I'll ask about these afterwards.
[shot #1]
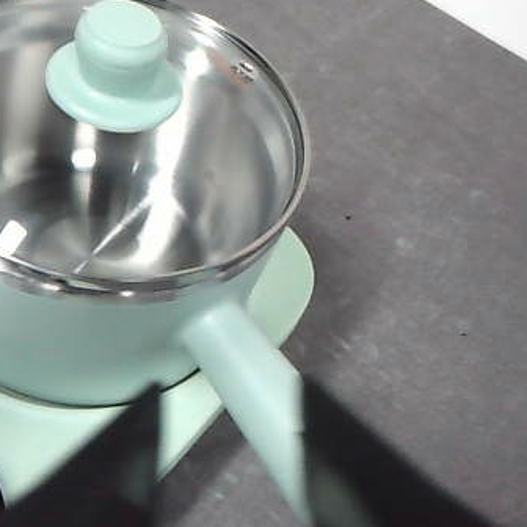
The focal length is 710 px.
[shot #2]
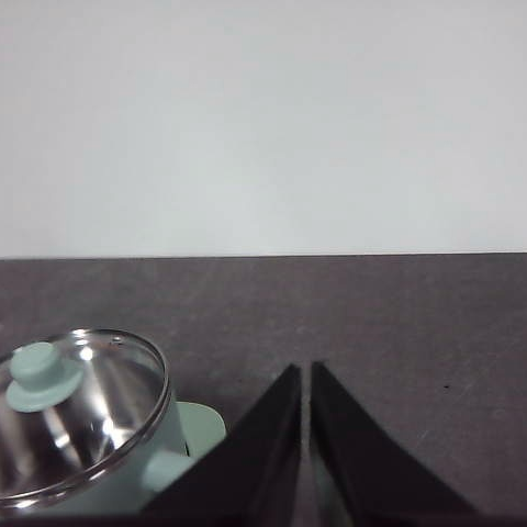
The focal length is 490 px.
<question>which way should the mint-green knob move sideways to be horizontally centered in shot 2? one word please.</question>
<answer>right</answer>
